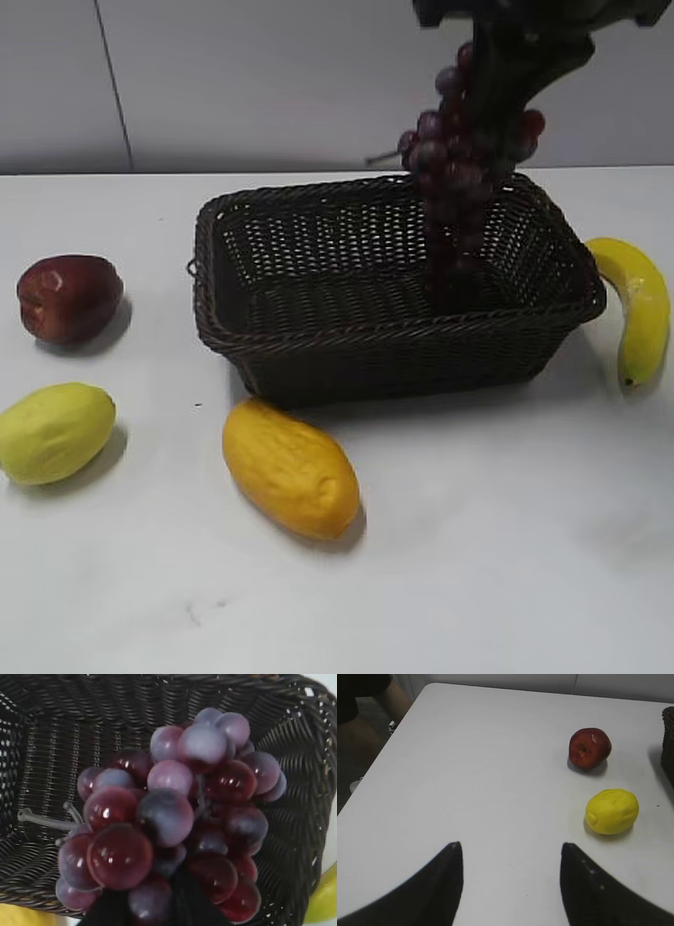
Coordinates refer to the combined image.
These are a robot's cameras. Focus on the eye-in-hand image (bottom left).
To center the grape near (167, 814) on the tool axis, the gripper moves 0.2 inches to the right and 1.4 inches up.
